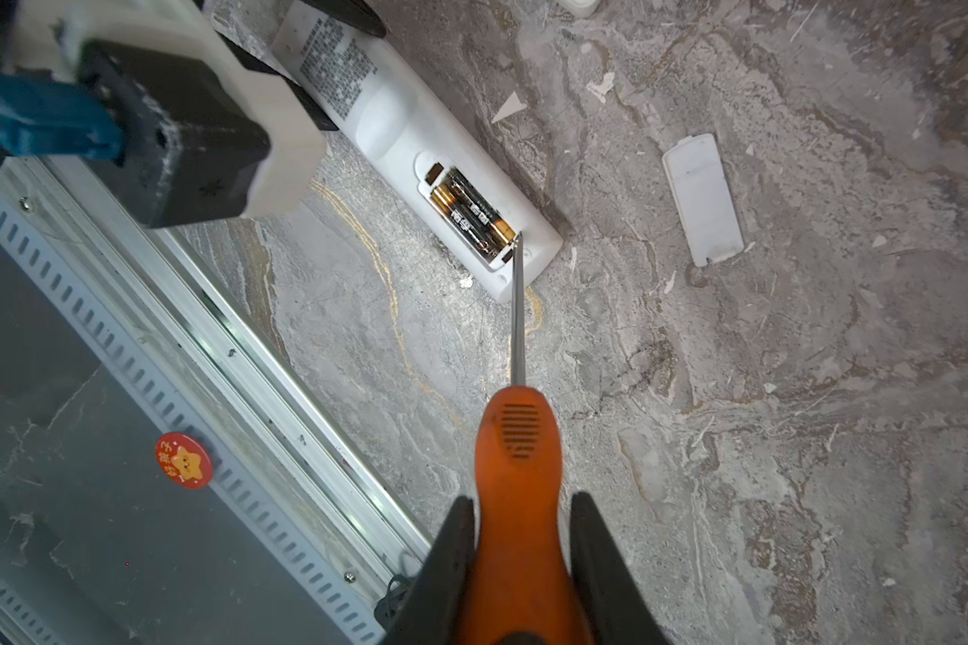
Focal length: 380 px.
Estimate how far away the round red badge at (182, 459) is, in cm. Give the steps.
True span ≈ 4.9 cm
Endpoints: (156, 442), (211, 478)
Apparent span = √((211 − 156)² + (478 − 442)²) = 66 px
Depth = focal length × true span / apparent span = 380 × 4.9 / 66 = 28.2 cm
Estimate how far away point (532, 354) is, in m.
0.234
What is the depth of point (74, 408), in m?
0.315
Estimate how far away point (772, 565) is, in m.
0.241
